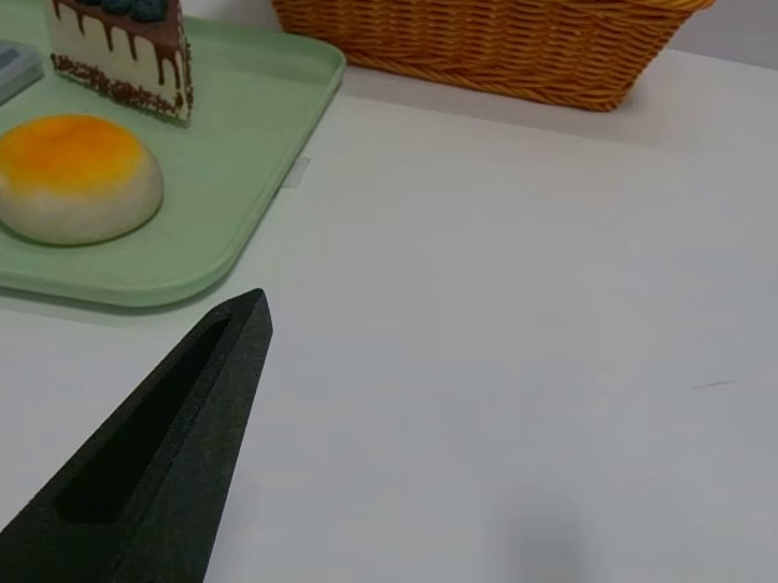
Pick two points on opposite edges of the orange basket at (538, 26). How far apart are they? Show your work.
Real size ≈ 23.9 cm
Edges: (285, 30), (676, 30)
Size in the image = 676 - 285 = 391 px
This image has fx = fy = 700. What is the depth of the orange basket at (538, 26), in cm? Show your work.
Distance = focal length × real size / size in the image = 700 × 23.9 / 391 = 42.8 cm
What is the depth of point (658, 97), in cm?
48.5
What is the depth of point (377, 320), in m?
0.274
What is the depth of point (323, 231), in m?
0.311
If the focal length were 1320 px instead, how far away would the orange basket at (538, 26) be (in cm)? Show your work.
Distance = focal length × real size / size in the image = 1320 × 23.9 / 391 = 80.7 cm
